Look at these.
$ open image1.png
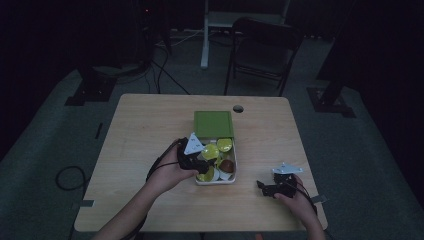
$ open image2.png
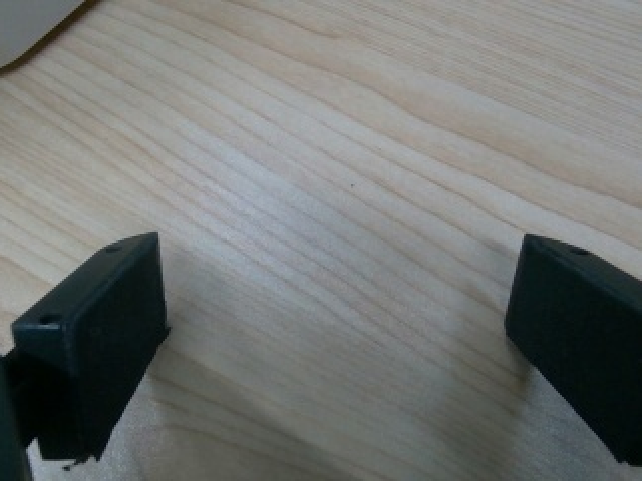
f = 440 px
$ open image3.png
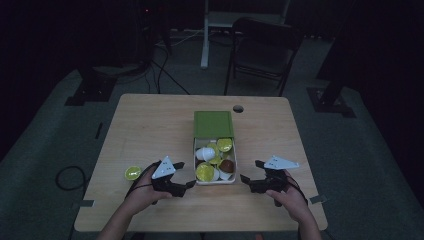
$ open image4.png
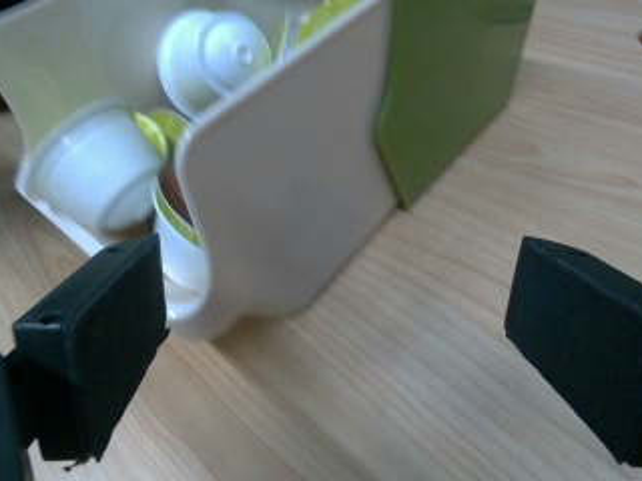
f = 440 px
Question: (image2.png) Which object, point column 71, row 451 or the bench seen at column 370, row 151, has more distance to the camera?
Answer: The bench seen at column 370, row 151

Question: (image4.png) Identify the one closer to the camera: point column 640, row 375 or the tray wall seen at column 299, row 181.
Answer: Point column 640, row 375

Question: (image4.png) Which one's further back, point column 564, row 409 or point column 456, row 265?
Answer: Point column 456, row 265

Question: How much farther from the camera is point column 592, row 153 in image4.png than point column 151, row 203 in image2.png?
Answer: 5.3 inches

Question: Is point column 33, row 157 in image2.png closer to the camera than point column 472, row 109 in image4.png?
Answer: Yep

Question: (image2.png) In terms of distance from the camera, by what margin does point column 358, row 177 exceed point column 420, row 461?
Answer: Approx. 1.3 inches

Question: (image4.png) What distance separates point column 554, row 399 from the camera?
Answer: Approx. 6.4 inches

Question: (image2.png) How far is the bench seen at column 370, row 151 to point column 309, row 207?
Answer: Approx. 1.0 inches

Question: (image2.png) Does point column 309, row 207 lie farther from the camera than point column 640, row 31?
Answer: Nope

